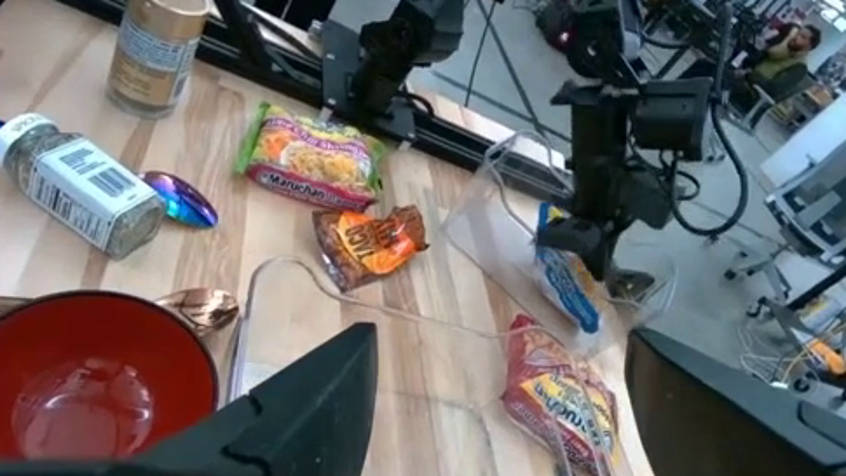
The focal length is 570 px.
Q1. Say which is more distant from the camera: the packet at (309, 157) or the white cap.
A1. The packet, it's more distant.

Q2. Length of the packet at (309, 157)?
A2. Roughly 13.7 cm at its longest.

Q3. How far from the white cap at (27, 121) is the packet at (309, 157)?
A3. Roughly 22.4 cm.

